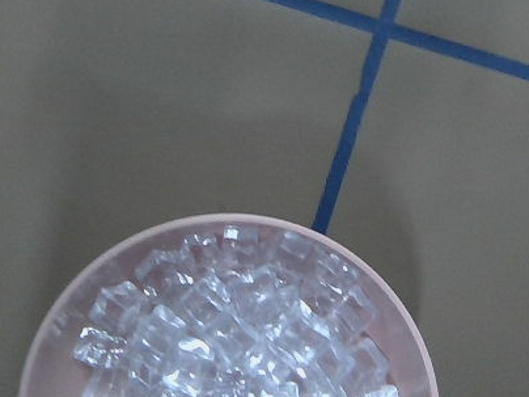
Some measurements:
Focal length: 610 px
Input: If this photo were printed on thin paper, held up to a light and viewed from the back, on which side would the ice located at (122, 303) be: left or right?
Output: right
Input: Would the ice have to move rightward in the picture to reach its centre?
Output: yes
